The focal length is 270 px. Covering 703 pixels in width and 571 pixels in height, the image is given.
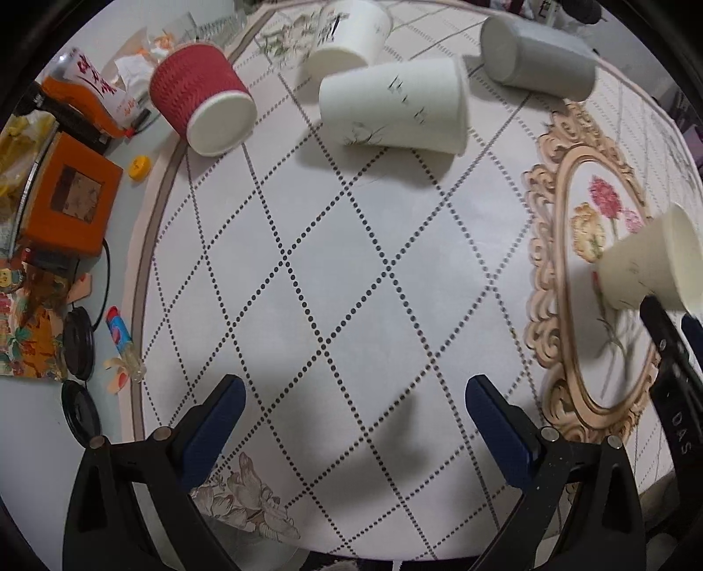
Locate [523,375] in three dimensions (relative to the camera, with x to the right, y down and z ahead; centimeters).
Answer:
(11.4, 5.3, 15.0)

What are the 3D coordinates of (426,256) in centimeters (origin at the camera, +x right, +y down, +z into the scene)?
(4.6, -2.6, 16.6)

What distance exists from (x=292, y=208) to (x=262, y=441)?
166 millimetres

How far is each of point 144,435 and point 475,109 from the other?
0.425 m

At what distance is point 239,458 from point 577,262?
29.7 centimetres

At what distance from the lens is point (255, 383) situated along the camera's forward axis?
0.554 feet

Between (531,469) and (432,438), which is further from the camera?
(432,438)

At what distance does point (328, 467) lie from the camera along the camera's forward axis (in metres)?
0.157

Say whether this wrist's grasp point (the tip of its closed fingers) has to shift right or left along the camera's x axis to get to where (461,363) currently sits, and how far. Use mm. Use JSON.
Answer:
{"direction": "right", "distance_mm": 68}

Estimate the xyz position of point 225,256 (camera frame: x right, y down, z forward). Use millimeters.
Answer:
(-94, -30, 181)

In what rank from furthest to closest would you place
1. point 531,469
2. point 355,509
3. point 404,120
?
point 355,509
point 404,120
point 531,469

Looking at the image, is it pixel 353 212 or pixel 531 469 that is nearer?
pixel 531 469

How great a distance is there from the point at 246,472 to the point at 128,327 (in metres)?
0.170

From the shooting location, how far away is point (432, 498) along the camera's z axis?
14.6 centimetres

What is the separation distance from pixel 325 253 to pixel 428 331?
0.082 m

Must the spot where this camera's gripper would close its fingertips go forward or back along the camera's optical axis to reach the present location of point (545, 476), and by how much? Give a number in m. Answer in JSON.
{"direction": "back", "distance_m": 0.084}

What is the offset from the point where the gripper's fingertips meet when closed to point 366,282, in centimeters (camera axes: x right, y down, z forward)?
(0.8, -4.4, 3.8)

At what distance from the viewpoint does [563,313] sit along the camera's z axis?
0.150m

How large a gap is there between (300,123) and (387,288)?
0.509 feet

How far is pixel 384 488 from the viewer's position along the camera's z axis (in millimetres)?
152

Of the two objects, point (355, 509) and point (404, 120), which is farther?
point (355, 509)

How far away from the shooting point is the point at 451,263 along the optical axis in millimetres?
164

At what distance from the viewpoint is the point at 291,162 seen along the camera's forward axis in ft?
0.603

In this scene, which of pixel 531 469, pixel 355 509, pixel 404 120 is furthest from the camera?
pixel 355 509

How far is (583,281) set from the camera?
0.493 ft

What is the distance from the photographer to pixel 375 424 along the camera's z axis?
0.518 ft

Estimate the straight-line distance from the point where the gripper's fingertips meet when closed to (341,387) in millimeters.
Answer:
40
